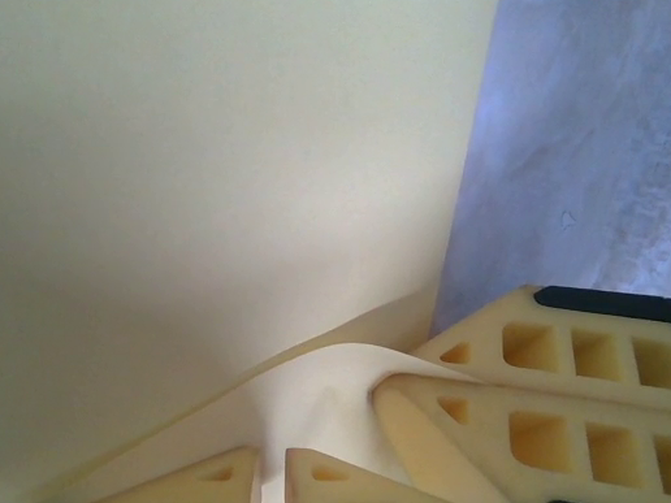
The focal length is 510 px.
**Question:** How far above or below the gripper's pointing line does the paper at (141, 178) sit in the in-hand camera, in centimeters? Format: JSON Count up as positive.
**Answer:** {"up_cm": 5.7}

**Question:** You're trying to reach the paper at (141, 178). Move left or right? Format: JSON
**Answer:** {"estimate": "left"}

